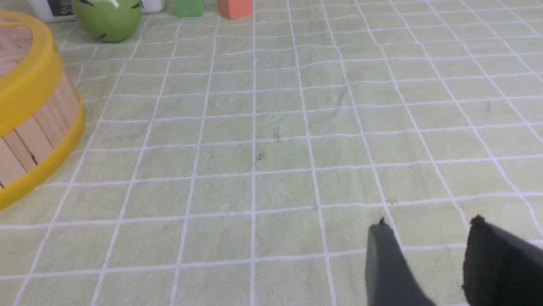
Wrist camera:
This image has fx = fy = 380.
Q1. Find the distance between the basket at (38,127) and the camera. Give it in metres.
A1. 0.308 metres

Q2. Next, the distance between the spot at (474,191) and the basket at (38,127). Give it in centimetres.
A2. 34.3 centimetres

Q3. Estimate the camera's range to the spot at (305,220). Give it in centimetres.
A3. 28.0 centimetres

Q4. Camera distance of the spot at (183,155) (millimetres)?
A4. 339 millimetres

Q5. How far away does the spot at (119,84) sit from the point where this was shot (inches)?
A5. 16.9 inches

